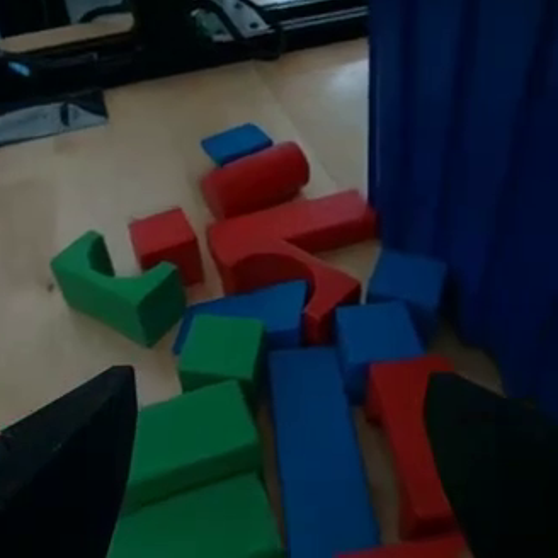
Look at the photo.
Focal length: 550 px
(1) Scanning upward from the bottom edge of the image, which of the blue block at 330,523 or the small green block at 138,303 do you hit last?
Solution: the small green block
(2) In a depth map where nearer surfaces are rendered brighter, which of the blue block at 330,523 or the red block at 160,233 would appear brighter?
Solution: the blue block
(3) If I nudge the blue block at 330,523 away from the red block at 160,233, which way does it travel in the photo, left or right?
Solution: right
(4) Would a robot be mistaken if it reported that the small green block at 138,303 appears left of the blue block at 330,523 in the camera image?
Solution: no
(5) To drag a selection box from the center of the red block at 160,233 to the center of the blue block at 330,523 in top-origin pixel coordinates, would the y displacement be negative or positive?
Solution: positive
